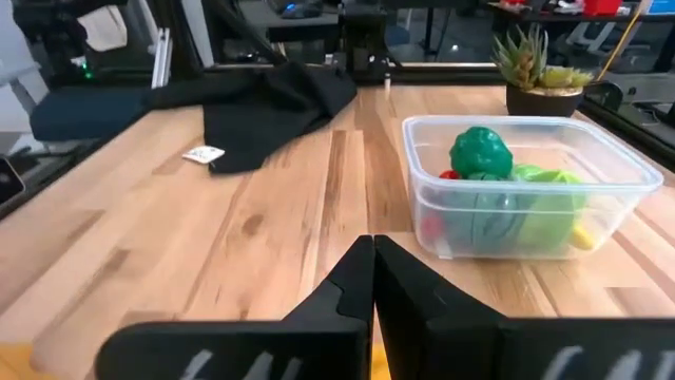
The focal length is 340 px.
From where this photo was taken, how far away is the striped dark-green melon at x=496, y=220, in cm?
about 24.2 centimetres
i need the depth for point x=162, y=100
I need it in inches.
about 23.0 inches
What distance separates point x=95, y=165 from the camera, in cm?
about 42.9 centimetres
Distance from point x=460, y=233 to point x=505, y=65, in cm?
about 36.8 centimetres
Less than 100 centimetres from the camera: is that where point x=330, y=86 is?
yep
